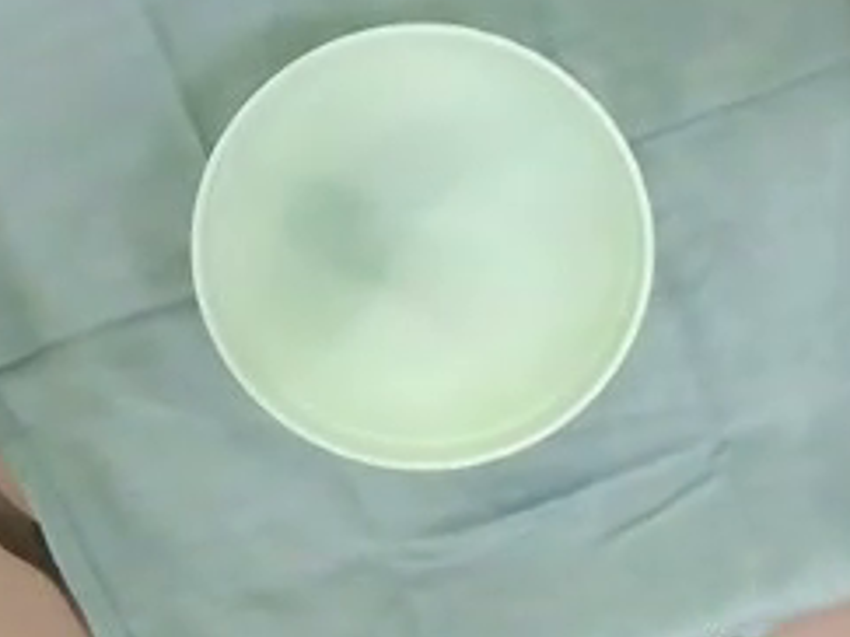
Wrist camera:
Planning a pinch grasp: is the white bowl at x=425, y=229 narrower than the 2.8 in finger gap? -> no
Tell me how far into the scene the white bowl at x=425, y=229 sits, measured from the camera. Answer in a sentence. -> The white bowl at x=425, y=229 sits 14 in from the camera.
